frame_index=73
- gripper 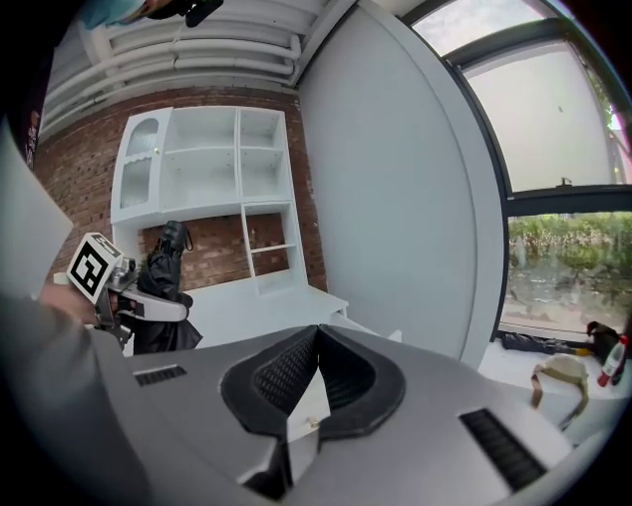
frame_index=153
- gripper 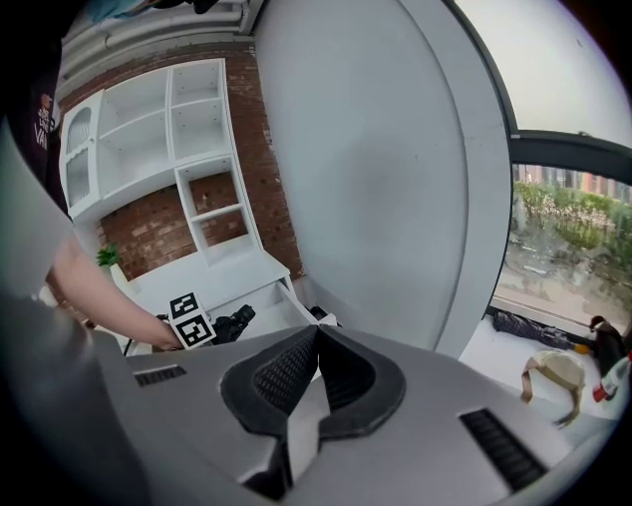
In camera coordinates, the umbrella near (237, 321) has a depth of 0.330 metres.
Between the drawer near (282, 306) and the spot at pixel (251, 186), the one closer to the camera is the drawer near (282, 306).
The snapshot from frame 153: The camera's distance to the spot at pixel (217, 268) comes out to 0.630 metres.
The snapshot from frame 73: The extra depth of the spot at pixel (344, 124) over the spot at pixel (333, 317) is 0.166 metres.
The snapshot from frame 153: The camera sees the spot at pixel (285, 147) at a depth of 0.803 metres.
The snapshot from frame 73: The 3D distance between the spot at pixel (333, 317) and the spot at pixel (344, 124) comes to 1.096 metres.
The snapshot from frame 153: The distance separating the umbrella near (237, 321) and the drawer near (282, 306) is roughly 0.191 metres.
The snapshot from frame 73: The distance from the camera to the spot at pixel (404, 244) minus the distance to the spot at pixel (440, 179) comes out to 0.195 metres.
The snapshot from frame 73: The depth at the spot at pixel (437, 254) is 0.510 metres.
